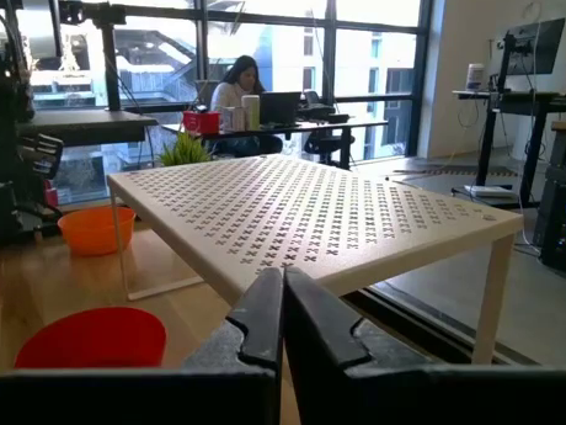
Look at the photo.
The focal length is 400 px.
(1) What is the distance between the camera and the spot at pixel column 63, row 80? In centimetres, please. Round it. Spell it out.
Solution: Two hundred seventy-nine centimetres.
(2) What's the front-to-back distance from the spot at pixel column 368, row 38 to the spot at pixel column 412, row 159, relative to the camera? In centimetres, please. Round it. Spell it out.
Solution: Seventy centimetres.
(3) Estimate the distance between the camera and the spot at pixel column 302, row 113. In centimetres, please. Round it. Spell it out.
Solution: Three hundred fifteen centimetres.
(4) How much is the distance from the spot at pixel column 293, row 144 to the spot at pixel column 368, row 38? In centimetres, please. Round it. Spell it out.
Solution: One hundred sixty-six centimetres.
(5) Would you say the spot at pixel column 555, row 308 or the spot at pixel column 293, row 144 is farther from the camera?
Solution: The spot at pixel column 293, row 144.
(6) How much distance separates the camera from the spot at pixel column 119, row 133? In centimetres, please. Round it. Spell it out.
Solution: One hundred sixteen centimetres.
